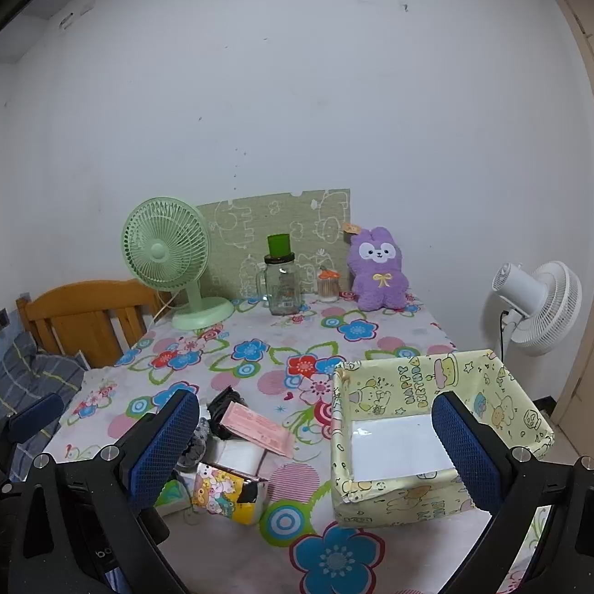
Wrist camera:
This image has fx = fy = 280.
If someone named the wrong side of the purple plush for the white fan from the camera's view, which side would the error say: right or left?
left
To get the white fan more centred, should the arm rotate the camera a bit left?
no
